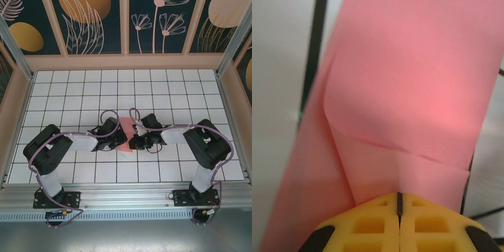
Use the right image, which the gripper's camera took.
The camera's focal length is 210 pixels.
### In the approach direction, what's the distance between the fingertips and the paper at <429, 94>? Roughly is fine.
0.03 m

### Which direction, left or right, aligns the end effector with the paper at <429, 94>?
right

